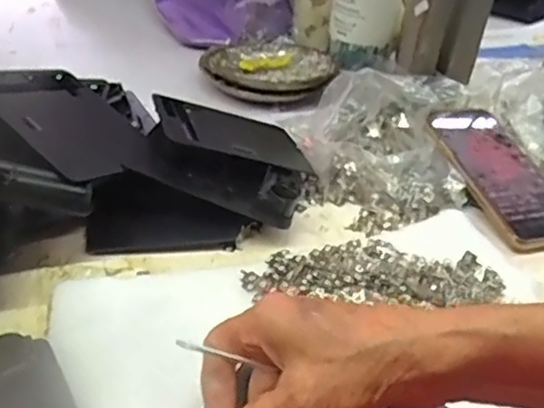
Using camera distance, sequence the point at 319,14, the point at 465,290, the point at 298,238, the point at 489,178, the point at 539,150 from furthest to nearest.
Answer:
the point at 319,14 → the point at 539,150 → the point at 489,178 → the point at 298,238 → the point at 465,290

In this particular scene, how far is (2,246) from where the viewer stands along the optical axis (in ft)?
1.284

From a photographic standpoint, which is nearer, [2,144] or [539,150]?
[2,144]

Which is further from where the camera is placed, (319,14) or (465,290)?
(319,14)

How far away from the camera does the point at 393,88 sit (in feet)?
1.824

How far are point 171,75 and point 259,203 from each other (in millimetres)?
317

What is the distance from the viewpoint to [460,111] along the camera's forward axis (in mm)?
587

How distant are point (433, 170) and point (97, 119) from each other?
0.285 metres

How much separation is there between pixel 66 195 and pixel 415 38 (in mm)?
380

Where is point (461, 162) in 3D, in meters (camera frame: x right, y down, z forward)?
(0.159, -0.035, 0.535)

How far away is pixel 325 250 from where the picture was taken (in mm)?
459

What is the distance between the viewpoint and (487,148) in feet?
1.838

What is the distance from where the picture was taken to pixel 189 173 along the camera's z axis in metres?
0.480

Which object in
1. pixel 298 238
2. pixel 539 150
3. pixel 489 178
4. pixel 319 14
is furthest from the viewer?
pixel 319 14

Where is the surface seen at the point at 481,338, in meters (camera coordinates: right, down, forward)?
(0.090, 0.058, 0.272)

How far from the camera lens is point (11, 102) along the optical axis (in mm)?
448

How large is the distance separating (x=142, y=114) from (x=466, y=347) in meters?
0.386

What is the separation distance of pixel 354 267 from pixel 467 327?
171mm

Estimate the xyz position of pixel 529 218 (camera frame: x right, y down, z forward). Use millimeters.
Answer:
(204, 11, 508)

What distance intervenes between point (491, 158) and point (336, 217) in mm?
153

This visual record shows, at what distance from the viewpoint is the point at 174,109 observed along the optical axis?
54.0cm

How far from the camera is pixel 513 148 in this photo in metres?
0.563
